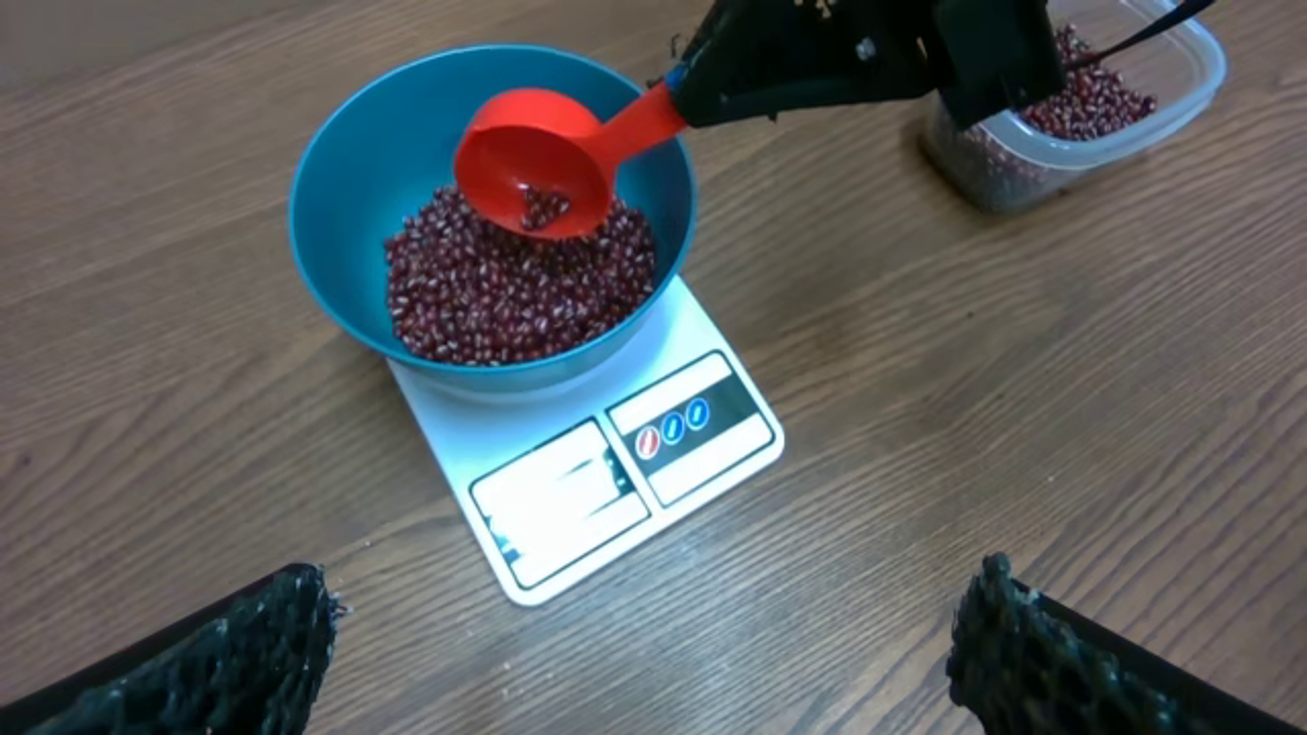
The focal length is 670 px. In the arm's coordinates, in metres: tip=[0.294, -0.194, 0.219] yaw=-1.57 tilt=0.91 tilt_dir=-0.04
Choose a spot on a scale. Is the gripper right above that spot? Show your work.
Scale: at (611, 480)
Spot straight below the gripper: (622, 665)
Error right in the image: about -0.008 m
Error up in the image: about 0.079 m
Image right, in the arm's axes = (cos(yaw), sin(yaw)) = (cos(-1.57), sin(-1.57)) = (0.001, -1.000)
Image up, in the arm's axes = (-sin(yaw), cos(yaw)) = (1.000, 0.001)
Move = error right * image right + error up * image up = -0.008 * (0.001, -1.000) + 0.079 * (1.000, 0.001) = (0.079, 0.008) m
Goal = tip + move = (0.294, -0.194) + (0.079, 0.008) = (0.373, -0.186) m
Length of the move = sqrt(0.079^2 + 0.008^2) = 0.079 m
Lined up (within 0.02 m)? 0.079 >= 0.02, so no
